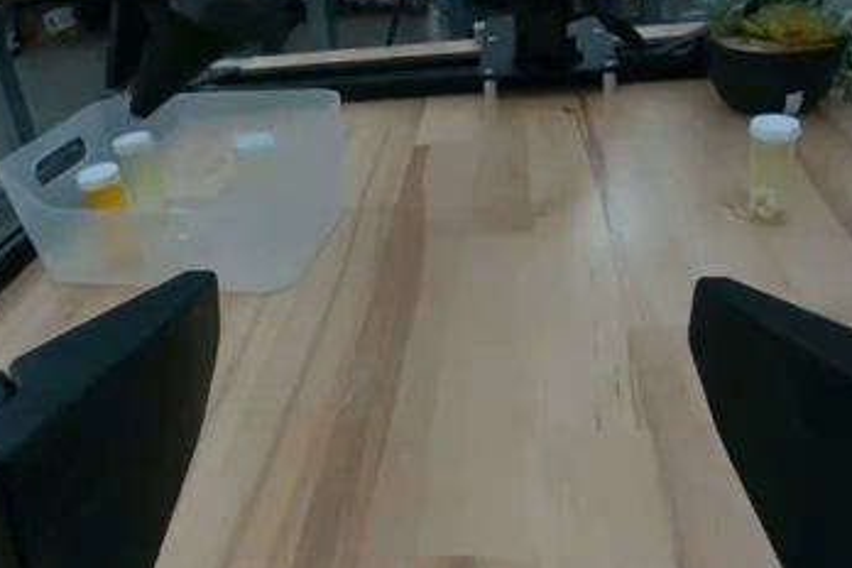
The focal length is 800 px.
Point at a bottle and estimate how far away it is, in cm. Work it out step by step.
Position in the image: (772, 128)
Endpoints: (772, 222), (776, 116)
Apparent size = sqrt((776 - 772)^2 + (222 - 116)^2) = 106 px
Actual size: about 6.6 cm
Depth = focal length * actual size / apparent size = 800 * 6.6 / 106 = 49.8 cm
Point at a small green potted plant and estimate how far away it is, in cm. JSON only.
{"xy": [789, 55], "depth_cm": 58.5}
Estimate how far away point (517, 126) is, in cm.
66.2
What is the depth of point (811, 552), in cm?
8.3
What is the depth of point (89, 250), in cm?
49.7
